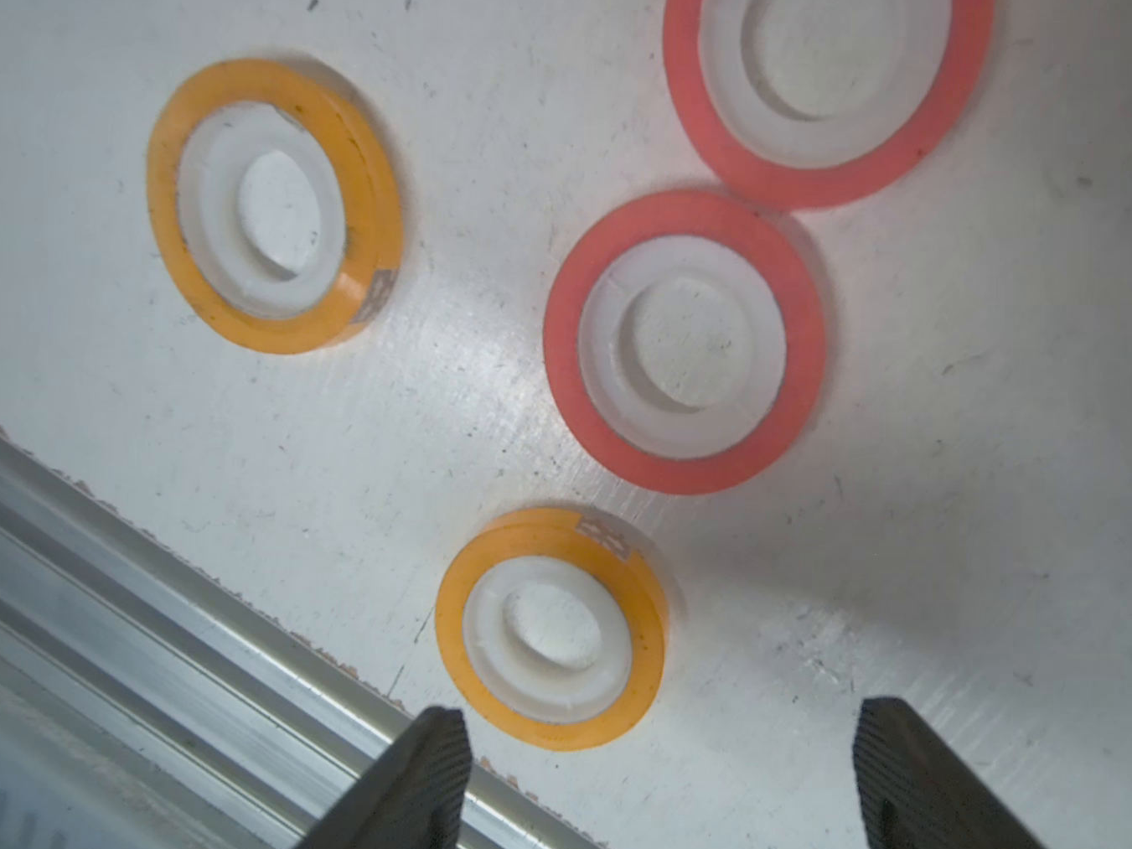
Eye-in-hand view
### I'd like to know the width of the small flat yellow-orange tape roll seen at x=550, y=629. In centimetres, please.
5.3

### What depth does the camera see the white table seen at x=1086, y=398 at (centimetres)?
10.3

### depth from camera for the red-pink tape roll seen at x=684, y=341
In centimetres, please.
11.1

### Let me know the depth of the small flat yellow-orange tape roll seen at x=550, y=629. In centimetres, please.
13.2

